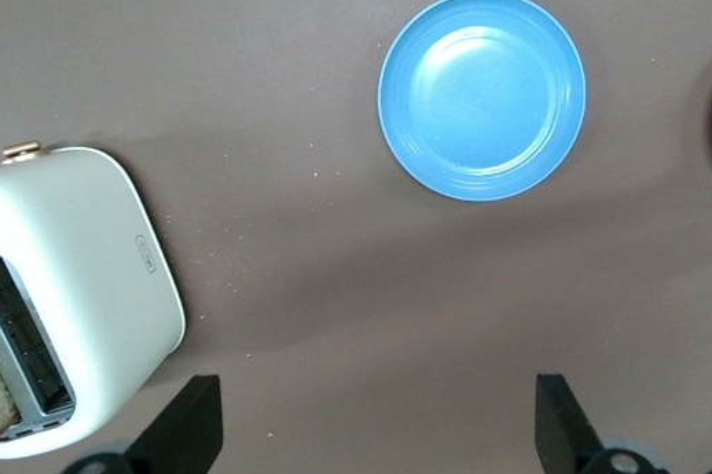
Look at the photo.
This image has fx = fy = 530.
- distance, fingertips to the toaster at (77, 312) (centimetres): 34.0
- range to the blue plate at (481, 83) from gripper tips (centimetres): 39.4
